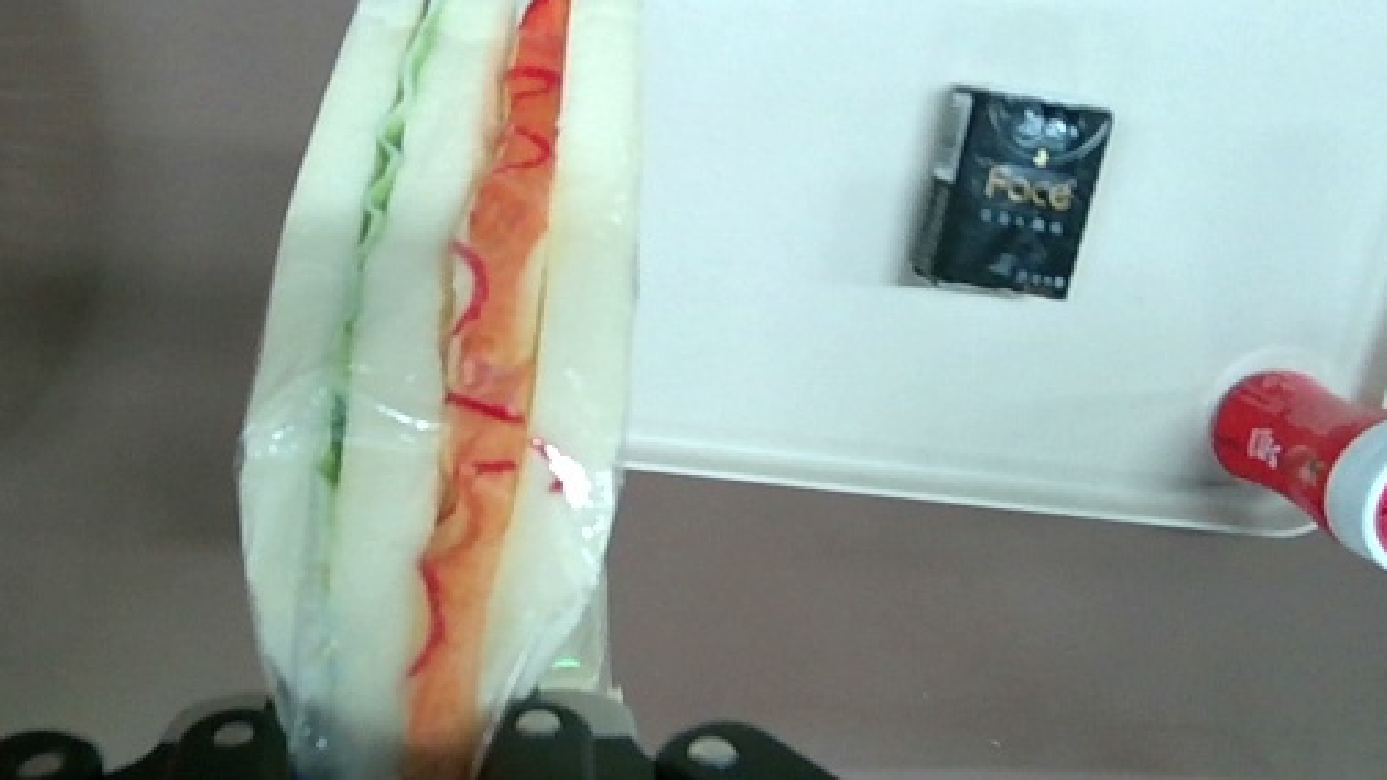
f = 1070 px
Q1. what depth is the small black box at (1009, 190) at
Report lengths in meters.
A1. approx. 0.39m

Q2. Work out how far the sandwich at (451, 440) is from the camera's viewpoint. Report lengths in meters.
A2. approx. 0.13m

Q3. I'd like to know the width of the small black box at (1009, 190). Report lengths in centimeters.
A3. approx. 6cm

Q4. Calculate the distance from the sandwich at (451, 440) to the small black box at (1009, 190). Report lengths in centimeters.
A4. approx. 31cm

